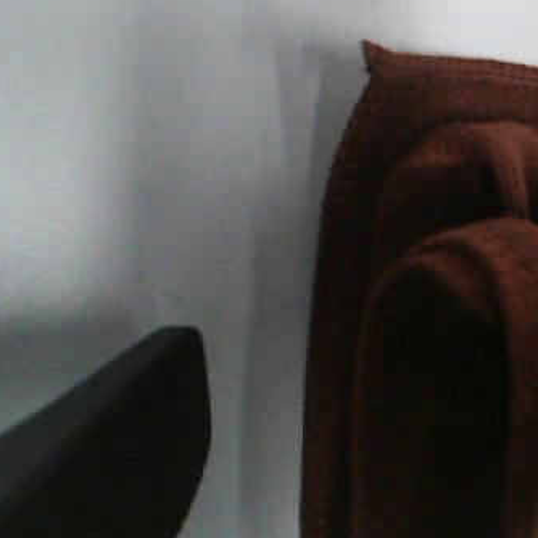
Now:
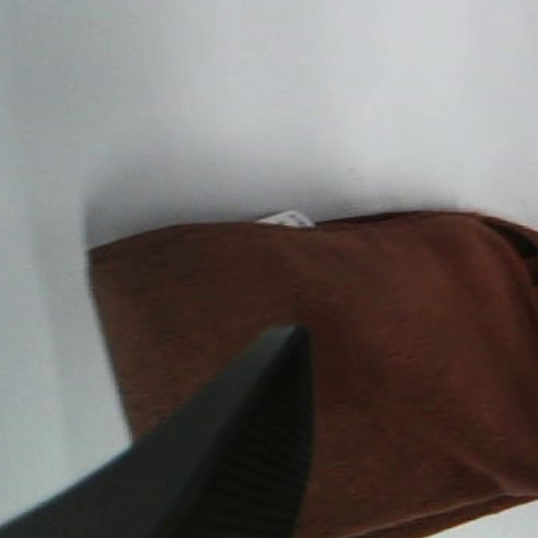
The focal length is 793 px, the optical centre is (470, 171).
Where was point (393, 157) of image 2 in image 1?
out of view
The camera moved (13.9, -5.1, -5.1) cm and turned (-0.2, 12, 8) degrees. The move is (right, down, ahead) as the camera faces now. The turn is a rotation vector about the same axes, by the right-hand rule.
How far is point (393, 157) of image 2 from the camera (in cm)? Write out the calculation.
Match in image 1: out of view, so can't triangulate
Estimated depth ≈ 30.9 cm
